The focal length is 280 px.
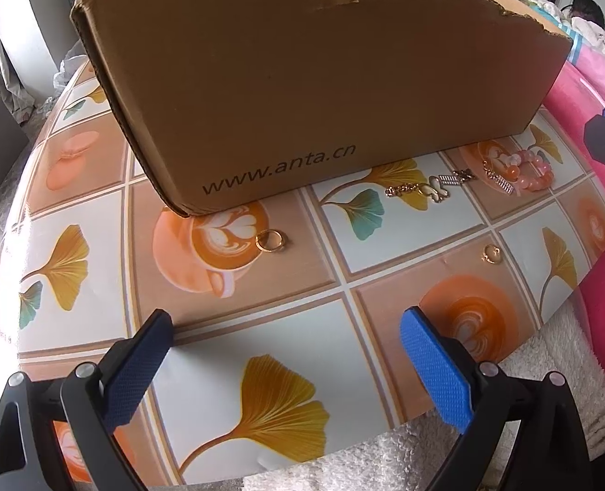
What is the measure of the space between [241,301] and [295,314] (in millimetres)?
24

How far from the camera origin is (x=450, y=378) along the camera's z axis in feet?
0.225

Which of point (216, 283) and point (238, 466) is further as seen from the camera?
point (216, 283)

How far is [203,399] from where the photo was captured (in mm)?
100

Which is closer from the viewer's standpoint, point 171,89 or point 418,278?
point 171,89

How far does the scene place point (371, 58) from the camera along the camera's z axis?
0.087 meters

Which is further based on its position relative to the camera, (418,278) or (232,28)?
(418,278)

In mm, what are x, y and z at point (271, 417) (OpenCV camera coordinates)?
(-12, 70, 99)

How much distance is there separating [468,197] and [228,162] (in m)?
0.142

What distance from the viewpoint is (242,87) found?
8.2cm

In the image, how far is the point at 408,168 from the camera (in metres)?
0.160

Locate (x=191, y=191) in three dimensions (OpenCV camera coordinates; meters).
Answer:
(-0.049, -0.024, 0.117)

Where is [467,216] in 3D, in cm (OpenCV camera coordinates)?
(9.8, -1.6, 14.7)

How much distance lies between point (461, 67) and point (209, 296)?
0.163 metres

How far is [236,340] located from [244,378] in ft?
0.055

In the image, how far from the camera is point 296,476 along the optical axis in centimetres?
8.9

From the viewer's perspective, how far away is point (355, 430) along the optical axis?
0.098 m

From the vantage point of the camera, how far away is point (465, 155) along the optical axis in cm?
17.1

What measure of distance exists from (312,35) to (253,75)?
0.024 m

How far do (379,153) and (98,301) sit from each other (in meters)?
0.169

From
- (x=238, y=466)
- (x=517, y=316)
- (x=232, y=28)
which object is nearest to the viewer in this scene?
(x=232, y=28)

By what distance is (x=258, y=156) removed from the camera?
0.379 ft

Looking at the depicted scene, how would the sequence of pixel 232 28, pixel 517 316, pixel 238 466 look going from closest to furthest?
pixel 232 28, pixel 238 466, pixel 517 316
